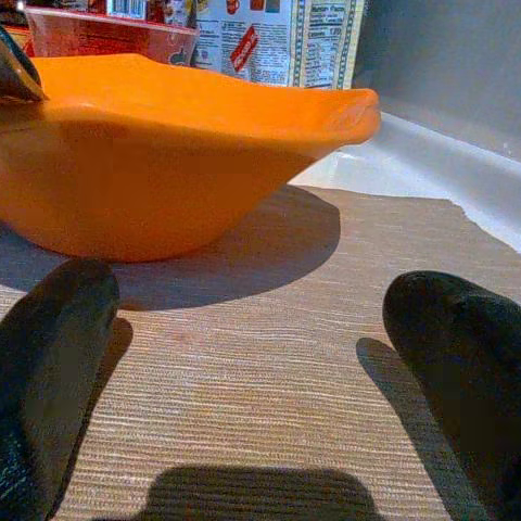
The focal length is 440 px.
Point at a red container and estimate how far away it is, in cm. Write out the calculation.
Pixel: (61, 32)
Edge pixels: (30, 31), (196, 41)
Apparent span = √((196 − 30)² + (41 − 31)²) = 166 px
Actual span ≈ 12.2 cm
Distance from the camera = focal length × actual span ÷ apparent span = 440 × 12.2 ÷ 166 = 32.3 cm
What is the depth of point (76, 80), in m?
0.24
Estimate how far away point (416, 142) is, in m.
0.37
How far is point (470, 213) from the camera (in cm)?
26.5
